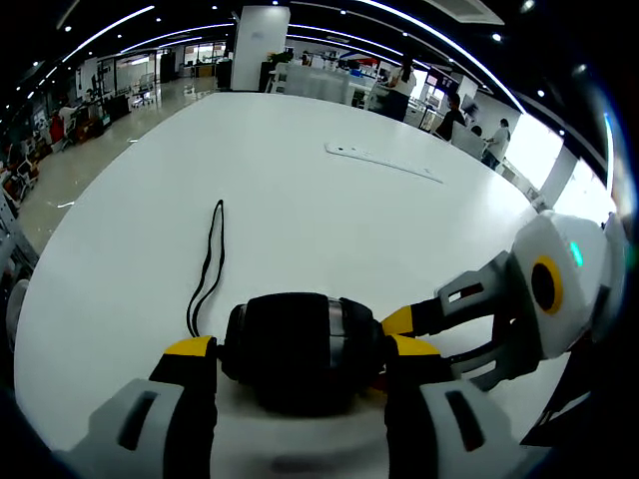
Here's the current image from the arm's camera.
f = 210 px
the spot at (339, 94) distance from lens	1240 mm
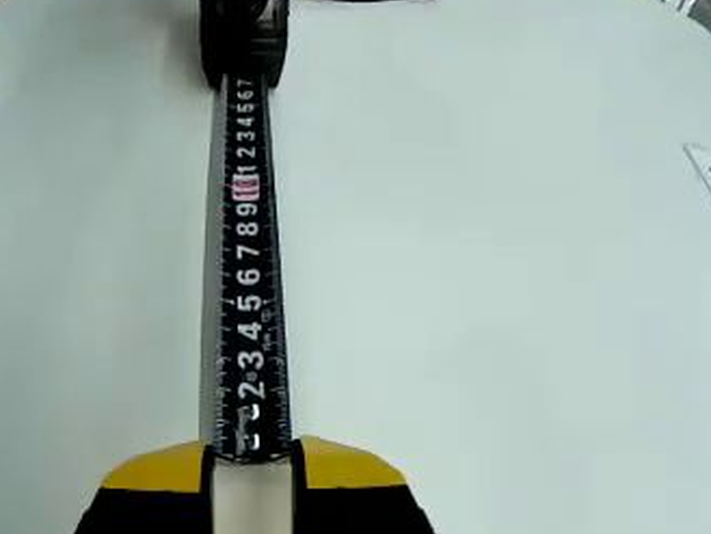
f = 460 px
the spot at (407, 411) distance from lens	154 mm
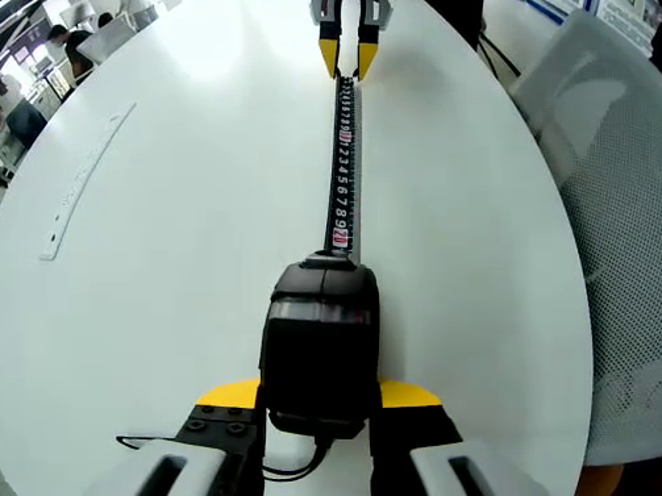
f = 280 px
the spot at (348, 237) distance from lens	193 mm
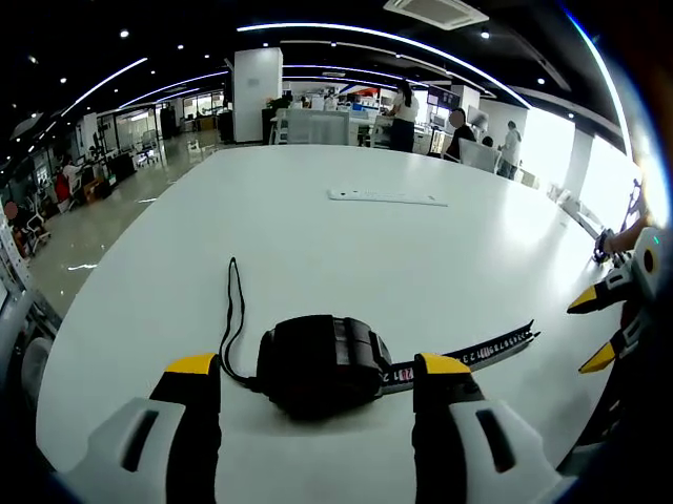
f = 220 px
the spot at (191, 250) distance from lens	290 mm
